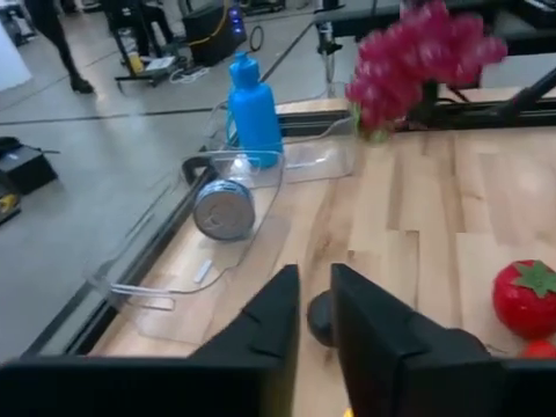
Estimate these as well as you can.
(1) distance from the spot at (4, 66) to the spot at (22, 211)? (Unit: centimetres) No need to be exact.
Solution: about 330 cm
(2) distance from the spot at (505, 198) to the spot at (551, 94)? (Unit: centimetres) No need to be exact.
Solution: about 34 cm
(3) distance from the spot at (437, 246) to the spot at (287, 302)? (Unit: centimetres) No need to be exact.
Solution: about 43 cm
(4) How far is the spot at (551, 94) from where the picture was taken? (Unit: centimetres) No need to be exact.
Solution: about 70 cm
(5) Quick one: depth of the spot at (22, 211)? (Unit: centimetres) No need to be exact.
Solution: about 258 cm
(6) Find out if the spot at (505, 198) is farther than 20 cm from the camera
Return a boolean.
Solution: true
